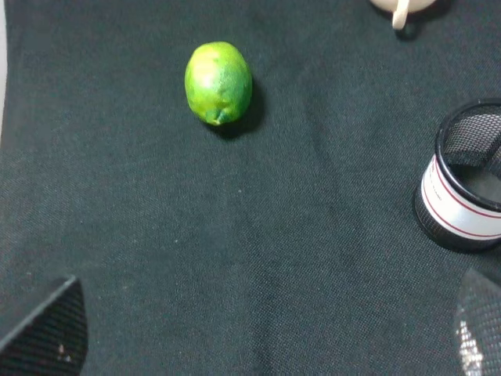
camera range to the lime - 42 centimetres
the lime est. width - 6 centimetres
